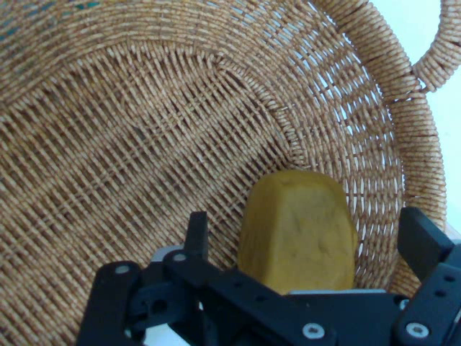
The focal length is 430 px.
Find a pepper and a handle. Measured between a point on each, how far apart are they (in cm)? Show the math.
Pepper: at (299, 233), depth ≈ 21.4 cm
Handle: at (431, 58), depth ≈ 21.6 cm
Offset across the image ≈ 10.8 cm
Depth offset = 21.6 − 21.4 = 0.2 cm
Straight-line distance = √(offset across the image² + depth offset²) = √(10.8² + 0.2²) = 10.8 cm
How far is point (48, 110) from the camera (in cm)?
24.6
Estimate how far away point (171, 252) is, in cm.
14.1
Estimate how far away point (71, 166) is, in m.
0.243
